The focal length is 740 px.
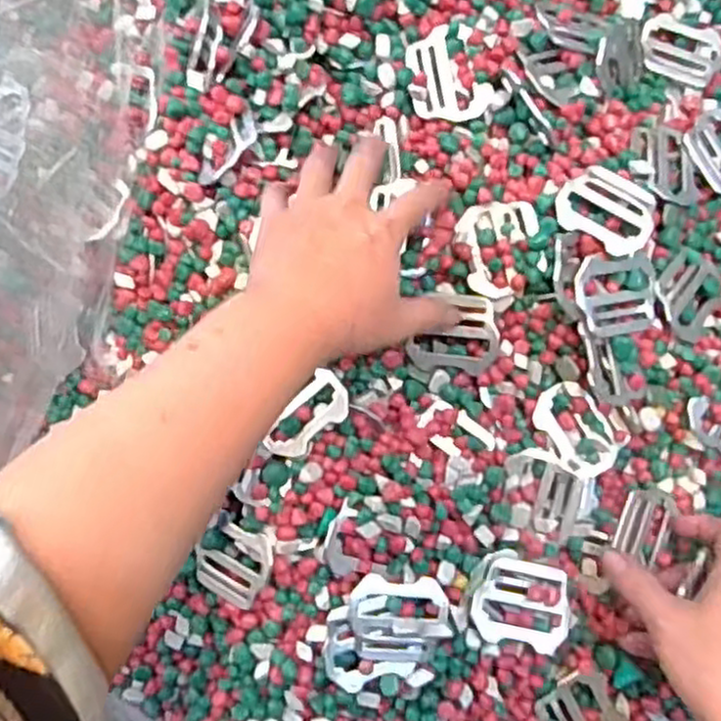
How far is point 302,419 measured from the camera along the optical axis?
0.441 meters

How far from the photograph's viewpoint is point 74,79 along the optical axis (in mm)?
502

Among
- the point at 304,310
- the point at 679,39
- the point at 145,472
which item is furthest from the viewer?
the point at 679,39

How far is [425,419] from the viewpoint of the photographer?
0.461 metres

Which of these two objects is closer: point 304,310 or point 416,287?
point 304,310

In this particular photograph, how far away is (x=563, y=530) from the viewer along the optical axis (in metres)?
0.439

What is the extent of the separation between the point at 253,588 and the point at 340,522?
0.210 ft

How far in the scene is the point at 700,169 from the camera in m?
0.476

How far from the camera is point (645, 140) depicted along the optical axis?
1.548ft

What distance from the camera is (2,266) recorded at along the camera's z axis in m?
0.521

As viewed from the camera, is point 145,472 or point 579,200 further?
point 579,200

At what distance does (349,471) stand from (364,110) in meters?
0.228

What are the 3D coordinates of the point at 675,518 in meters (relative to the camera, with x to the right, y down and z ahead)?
(0.198, 0.100, 0.456)

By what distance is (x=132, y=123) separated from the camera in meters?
0.485

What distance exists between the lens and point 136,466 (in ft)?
0.869

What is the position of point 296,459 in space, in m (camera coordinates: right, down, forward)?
(-0.037, 0.059, 0.439)

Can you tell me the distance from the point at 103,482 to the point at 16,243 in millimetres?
319

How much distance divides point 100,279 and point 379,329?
0.217 meters

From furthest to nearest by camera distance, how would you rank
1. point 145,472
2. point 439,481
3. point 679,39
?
point 679,39 → point 439,481 → point 145,472

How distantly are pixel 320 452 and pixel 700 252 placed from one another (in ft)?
0.897

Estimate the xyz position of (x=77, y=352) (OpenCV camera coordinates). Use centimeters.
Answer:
(-18.6, -0.4, 49.9)

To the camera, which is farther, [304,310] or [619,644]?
[619,644]

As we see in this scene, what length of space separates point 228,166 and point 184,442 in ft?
0.746
